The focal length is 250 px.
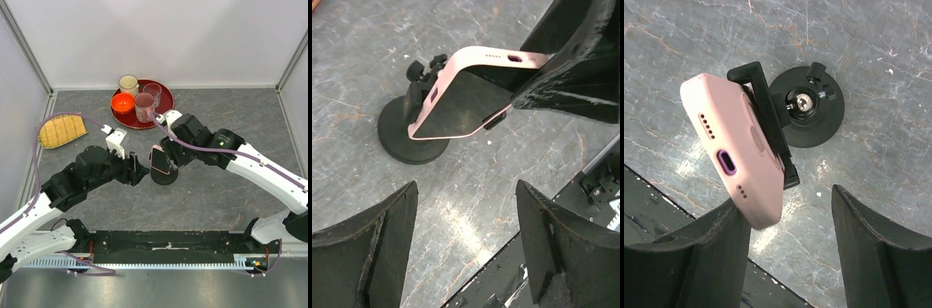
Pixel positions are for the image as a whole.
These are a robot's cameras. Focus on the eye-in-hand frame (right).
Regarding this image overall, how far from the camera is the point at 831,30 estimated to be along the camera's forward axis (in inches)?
13.38

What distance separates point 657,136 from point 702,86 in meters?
0.320

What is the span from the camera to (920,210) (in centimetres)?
36.1

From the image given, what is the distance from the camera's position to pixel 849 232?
0.322ft

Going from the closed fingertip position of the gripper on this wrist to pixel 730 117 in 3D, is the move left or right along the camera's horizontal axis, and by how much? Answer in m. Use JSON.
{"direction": "left", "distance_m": 0.030}

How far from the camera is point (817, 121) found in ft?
1.147

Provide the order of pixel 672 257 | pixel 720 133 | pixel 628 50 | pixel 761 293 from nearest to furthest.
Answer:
pixel 672 257
pixel 720 133
pixel 628 50
pixel 761 293

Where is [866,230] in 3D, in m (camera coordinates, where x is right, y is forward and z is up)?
(0.029, 0.080, -0.025)

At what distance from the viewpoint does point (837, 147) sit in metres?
0.360

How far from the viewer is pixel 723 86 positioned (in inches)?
4.74

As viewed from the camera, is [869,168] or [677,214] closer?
[869,168]

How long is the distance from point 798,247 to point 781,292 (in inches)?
3.25

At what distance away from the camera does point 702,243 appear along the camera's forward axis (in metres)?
0.070

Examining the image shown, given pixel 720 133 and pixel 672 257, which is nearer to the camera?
pixel 672 257

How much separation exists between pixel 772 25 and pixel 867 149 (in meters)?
0.220

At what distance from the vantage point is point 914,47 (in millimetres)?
332

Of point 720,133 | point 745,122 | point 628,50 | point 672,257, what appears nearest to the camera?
point 672,257

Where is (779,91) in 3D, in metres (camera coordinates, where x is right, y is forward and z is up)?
(0.003, 0.346, 0.086)

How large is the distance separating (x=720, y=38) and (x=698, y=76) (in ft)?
0.940

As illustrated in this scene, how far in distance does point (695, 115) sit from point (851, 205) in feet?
0.240

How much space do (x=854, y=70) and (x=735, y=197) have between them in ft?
0.990

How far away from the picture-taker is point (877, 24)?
33.3 cm

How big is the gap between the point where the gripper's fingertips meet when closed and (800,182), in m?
0.226

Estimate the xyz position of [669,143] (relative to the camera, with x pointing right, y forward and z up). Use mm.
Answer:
(-160, 383, 16)

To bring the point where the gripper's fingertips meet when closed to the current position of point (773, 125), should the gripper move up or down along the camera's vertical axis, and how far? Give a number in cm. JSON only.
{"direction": "up", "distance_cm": 4.1}

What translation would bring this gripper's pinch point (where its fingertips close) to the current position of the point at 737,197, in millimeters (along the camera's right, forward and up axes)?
(-26, -44, 3)

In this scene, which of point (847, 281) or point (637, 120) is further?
point (637, 120)
